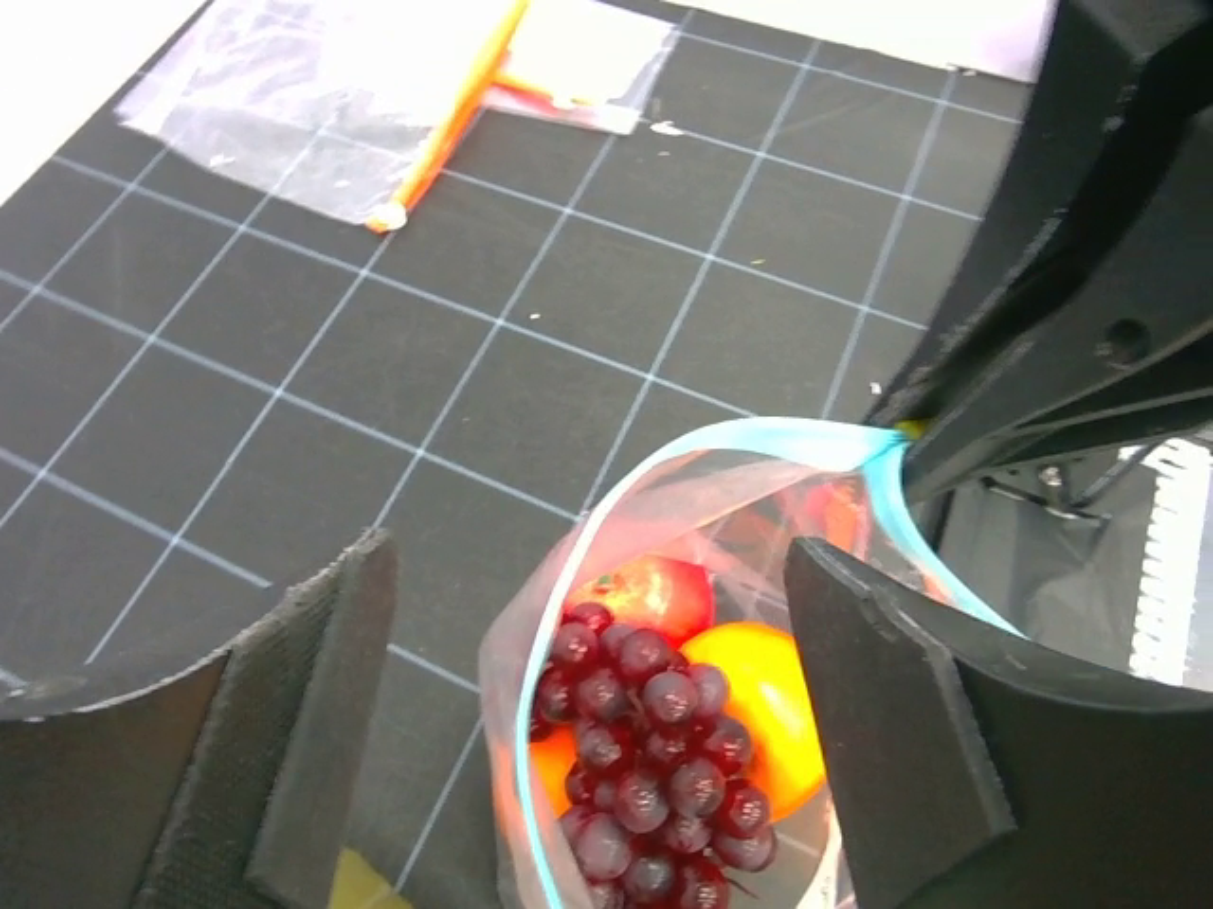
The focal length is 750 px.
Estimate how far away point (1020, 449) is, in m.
0.181
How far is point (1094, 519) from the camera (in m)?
0.412
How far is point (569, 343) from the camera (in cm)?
48.3
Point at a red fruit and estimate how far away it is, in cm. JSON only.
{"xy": [747, 853], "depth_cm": 25.6}
